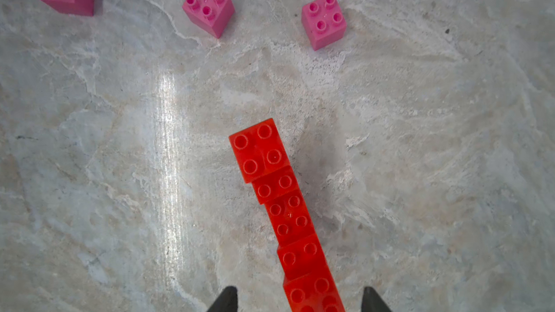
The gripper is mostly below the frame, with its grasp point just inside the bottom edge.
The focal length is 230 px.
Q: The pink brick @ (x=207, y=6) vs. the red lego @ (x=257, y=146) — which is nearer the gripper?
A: red lego
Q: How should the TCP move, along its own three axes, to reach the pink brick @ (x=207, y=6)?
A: left 0.085 m, then up 0.118 m, then forward 0.172 m
